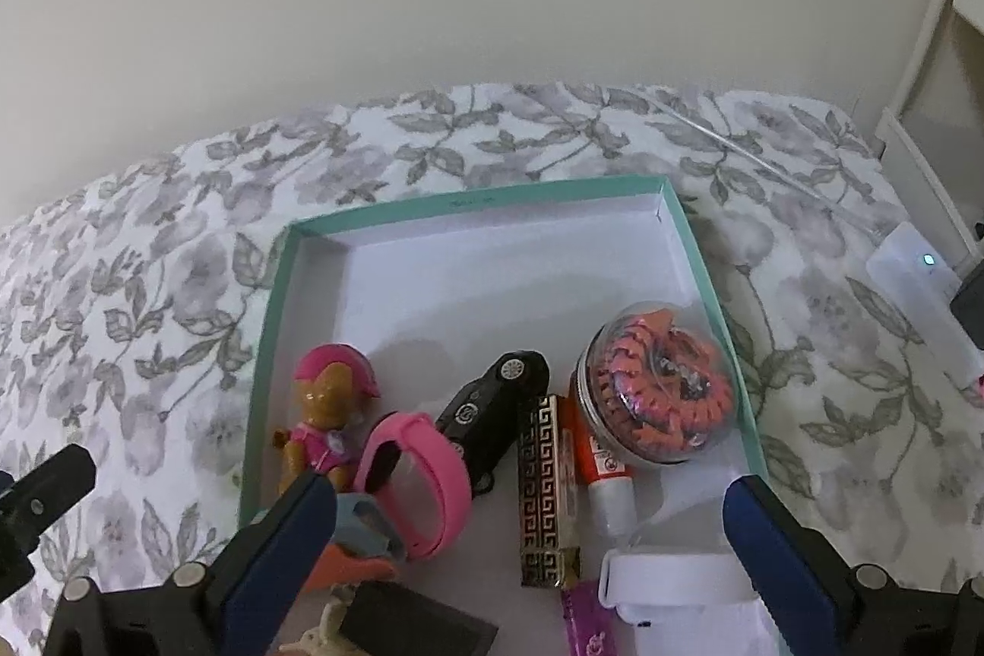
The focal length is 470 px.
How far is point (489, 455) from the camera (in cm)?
19.6
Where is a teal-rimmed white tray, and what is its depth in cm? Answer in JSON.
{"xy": [700, 275], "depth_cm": 22.8}
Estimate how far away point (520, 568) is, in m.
0.186
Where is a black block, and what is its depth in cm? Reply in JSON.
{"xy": [427, 636], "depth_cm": 13.9}
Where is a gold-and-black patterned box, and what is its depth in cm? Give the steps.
Position in the image: (546, 488)
Edges: (519, 493), (576, 491)
Size in pixels = sqrt((576 - 519)**2 + (493 - 491)**2) = 57 px
Real size ~ 2.4 cm
Depth = focal length * real size / size in pixels = 470 * 2.4 / 57 = 19.8 cm
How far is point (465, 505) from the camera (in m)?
0.166
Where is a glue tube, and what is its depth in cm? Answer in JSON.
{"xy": [602, 473], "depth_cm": 18.6}
